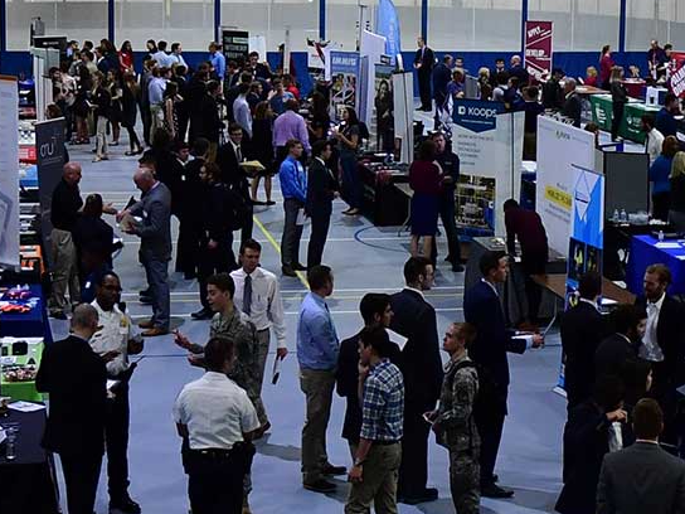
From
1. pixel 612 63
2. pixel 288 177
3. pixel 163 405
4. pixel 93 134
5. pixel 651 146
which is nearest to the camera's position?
pixel 163 405

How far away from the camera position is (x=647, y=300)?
42.1ft

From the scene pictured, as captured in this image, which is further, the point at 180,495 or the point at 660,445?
the point at 180,495

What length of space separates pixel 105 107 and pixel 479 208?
1235 cm

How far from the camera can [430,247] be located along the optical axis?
20277mm

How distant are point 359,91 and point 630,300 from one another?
36.9 feet

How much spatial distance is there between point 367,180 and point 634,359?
1414cm

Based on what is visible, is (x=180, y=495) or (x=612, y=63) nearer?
(x=180, y=495)

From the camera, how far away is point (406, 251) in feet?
71.7

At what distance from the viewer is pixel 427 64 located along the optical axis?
3709cm

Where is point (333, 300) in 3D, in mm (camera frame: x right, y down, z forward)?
(-96, 451, 19251)

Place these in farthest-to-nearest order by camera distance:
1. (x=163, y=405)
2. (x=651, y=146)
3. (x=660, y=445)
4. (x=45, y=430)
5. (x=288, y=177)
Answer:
(x=651, y=146) > (x=288, y=177) > (x=163, y=405) > (x=45, y=430) > (x=660, y=445)

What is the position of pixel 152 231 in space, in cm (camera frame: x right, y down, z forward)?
(-174, -24, 1722)

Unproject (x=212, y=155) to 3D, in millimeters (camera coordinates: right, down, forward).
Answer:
(-1533, -1198, 22091)

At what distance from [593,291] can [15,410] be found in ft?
13.0

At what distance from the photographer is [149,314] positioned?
726 inches

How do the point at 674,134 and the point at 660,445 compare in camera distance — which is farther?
the point at 674,134

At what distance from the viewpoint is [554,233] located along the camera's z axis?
58.1 ft

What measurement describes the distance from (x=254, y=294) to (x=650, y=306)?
9.50 feet

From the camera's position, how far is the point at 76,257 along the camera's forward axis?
17980 mm

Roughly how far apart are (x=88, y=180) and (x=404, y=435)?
660 inches

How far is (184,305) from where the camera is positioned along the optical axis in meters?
18.9

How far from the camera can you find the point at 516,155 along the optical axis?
65.2 feet
